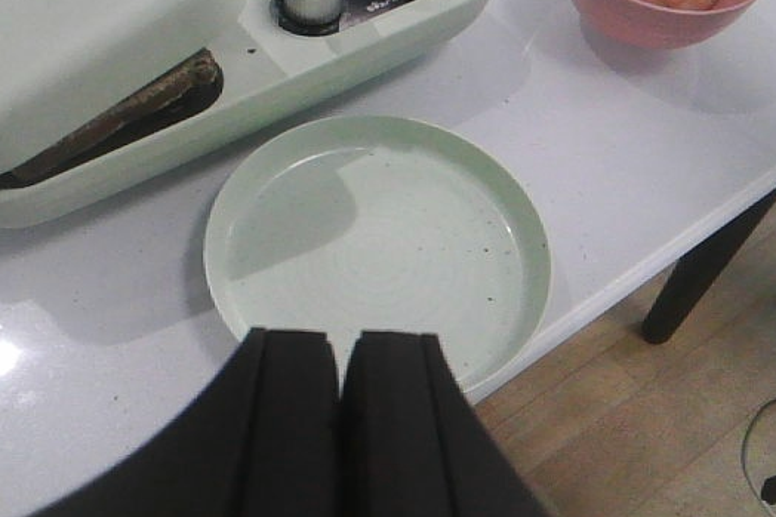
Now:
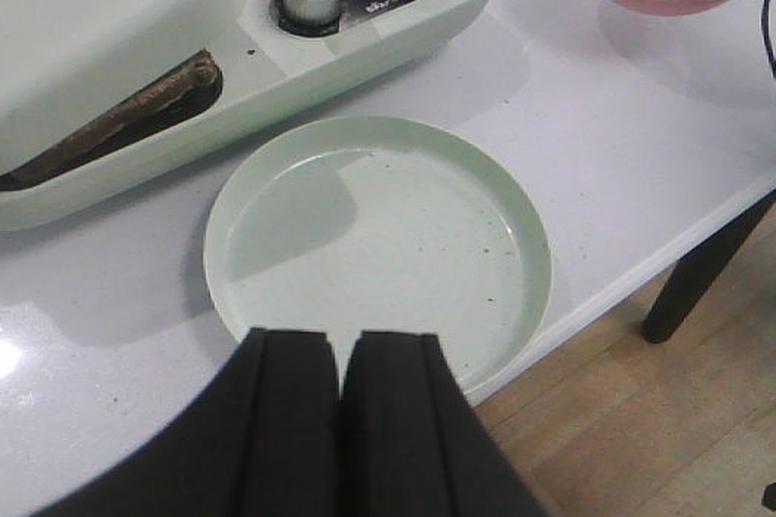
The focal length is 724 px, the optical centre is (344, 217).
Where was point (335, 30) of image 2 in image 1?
[335, 29]
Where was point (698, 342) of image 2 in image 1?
[697, 343]
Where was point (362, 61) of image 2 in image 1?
[362, 60]
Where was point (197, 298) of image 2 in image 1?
[198, 297]
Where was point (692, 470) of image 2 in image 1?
[691, 471]
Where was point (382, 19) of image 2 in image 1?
[383, 19]
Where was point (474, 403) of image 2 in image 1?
[473, 402]
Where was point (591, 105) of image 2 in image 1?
[591, 105]
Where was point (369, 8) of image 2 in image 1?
[369, 7]
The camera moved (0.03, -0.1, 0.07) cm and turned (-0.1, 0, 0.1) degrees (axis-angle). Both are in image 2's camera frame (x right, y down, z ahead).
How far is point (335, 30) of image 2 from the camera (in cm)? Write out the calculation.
Same point in image 1: (335, 29)
Lens distortion: small
Corrected for the turn = (335, 29) rotated by (0.1, 0, -0.1) degrees = (335, 28)
Shift in y = 28 − 30 = -2 px, too small to triangulate
Depth ≈ 42.3 cm
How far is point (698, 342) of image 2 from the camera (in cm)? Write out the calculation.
Same point in image 1: (697, 343)
Lens distortion: small
Corrected for the turn = (697, 343) rotated by (0.1, 0, -0.1) degrees = (697, 341)
Shift in x = 697 − 698 = -1 px, too small to triangulate
Depth ≈ 126.4 cm
